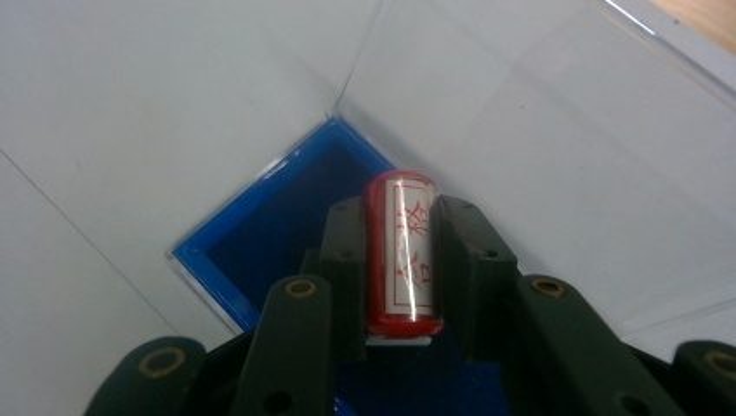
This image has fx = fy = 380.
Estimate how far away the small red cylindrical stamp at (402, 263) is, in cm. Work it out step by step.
Actual size: about 4.1 cm
Edge pixels: (400, 170), (404, 336)
Size in the image = sqrt((404 - 400)^2 + (336 - 170)^2) = 166 px
Distance = focal length * actual size / size in the image = 380 * 4.1 / 166 = 9.4 cm
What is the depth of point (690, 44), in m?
0.217
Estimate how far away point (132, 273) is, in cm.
14.4
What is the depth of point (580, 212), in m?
0.175
